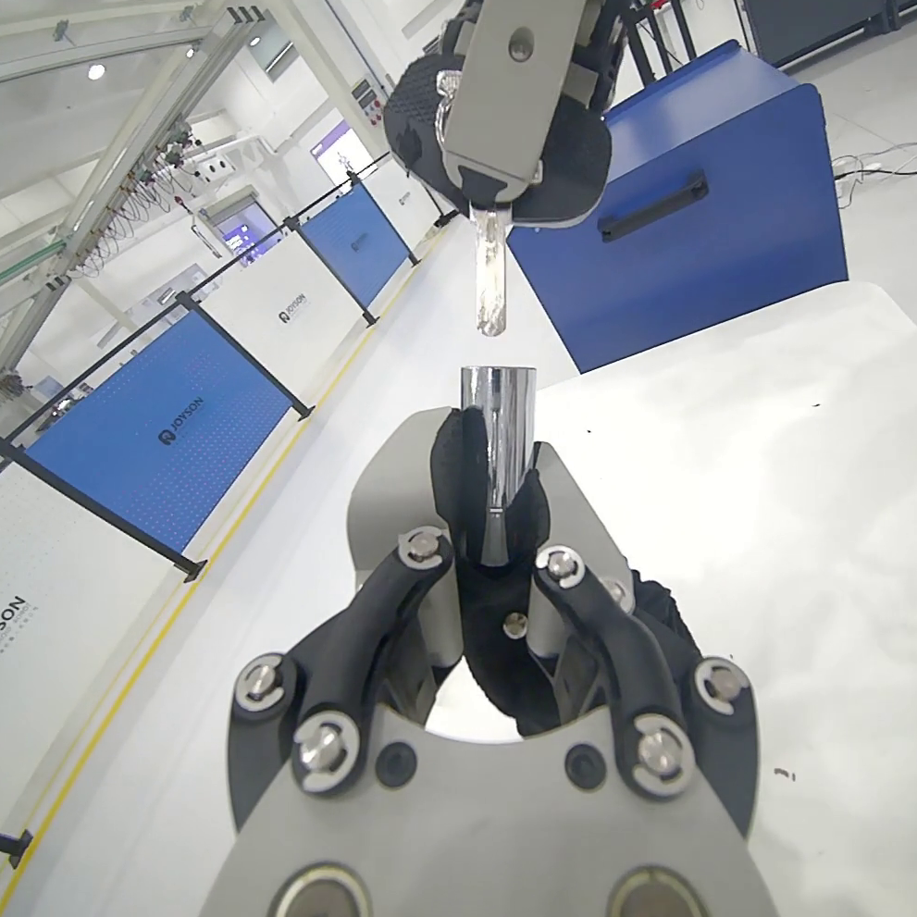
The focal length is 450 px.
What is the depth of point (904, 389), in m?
0.388
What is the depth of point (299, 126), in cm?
519.4
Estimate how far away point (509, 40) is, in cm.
8.9
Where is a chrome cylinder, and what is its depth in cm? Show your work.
Position in the image: (495, 396)
Edges: (498, 366), (498, 564)
Span in pixels = 564 - 366 = 198 px
Real span ≈ 4.8 cm
Depth = focal length · real span / span in pixels = 450 · 4.8 / 198 = 10.9 cm
